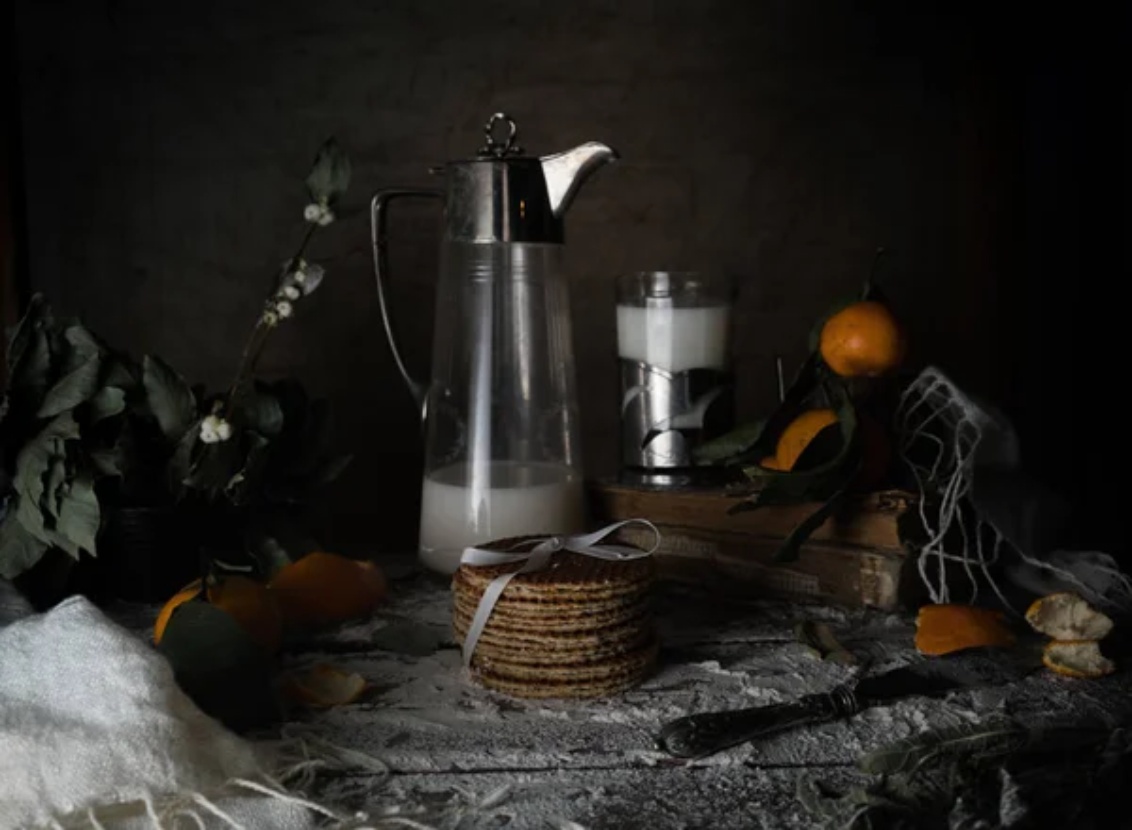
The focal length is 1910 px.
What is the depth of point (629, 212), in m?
1.372
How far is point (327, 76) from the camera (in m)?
1.327
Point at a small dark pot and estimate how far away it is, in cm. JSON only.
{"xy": [148, 553], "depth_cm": 114.0}
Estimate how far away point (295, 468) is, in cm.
118.3
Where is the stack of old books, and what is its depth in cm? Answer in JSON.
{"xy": [759, 536], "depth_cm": 115.9}
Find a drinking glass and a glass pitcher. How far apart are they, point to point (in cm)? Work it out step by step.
Drinking glass: at (674, 365), depth ≈ 118.3 cm
Glass pitcher: at (497, 348), depth ≈ 116.3 cm
Gap across the image ≈ 11.0 cm
Depth gap = 118.3 − 116.3 = 2.0 cm
Total distance = √(gap across the image² + depth gap²) = √(11.0² + 2.0²) = 11.2 cm
